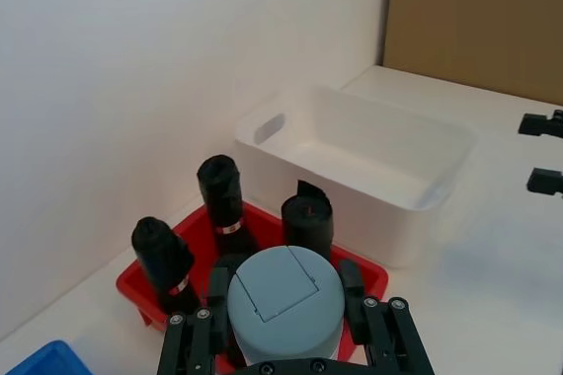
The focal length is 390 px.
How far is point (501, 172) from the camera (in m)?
0.62
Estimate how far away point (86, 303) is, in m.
0.48
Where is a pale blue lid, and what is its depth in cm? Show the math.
Location: (285, 299)
Opposite edges: (228, 308), (344, 299)
Apparent span = sqrt((344 - 228)**2 + (308 - 299)**2) = 116 px
Real span ~ 5.0 cm
Depth = focal length * real span / apparent span = 390 * 5.0 / 116 = 16.8 cm
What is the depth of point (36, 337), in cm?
44.6
